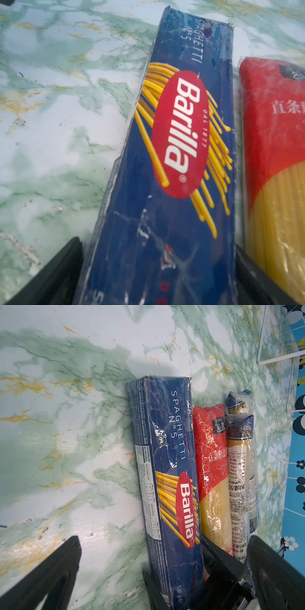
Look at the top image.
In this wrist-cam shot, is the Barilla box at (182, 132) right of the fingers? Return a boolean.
True
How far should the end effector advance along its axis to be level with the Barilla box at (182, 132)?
I'd say 0.025 metres.
